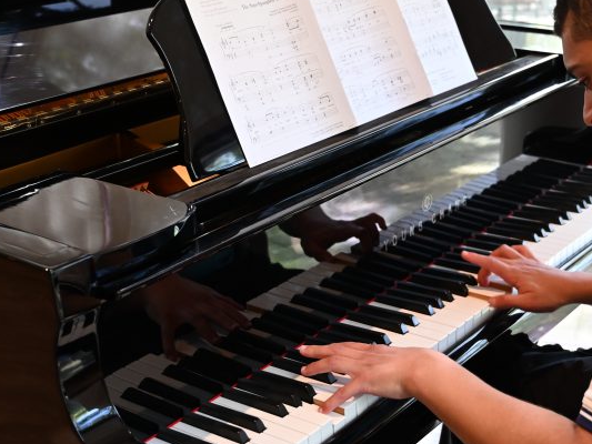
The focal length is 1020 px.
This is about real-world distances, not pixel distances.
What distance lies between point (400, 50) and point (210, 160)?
55cm

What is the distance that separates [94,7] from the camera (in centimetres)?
232

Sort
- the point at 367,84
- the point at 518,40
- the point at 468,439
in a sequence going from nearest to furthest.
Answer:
the point at 468,439 < the point at 367,84 < the point at 518,40

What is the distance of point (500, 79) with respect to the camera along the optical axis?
7.44ft

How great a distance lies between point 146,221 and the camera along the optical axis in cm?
144

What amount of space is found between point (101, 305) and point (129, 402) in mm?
194

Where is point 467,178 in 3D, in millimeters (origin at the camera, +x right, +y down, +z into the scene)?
(371, -95, 2184)

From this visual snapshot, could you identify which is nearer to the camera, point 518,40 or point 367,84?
point 367,84

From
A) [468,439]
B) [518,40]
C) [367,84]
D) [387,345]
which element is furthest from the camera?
[518,40]

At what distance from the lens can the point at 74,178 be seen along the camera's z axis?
165cm

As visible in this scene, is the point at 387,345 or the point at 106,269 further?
the point at 387,345

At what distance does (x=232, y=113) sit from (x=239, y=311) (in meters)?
0.33

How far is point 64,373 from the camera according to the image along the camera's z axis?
4.39 ft

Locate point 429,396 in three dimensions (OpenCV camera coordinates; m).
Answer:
(0.18, 0.24, 1.40)

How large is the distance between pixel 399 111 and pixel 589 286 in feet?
1.67

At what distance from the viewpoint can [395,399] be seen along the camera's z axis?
153 cm

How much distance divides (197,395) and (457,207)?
0.83 m

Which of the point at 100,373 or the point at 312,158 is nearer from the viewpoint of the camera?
the point at 100,373

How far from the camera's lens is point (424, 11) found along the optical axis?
7.01 ft

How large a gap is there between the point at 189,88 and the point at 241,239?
281mm

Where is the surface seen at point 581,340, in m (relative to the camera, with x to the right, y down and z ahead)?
(0.97, 0.41, 3.42)

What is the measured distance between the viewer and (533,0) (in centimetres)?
391

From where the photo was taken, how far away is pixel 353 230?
1.86 meters
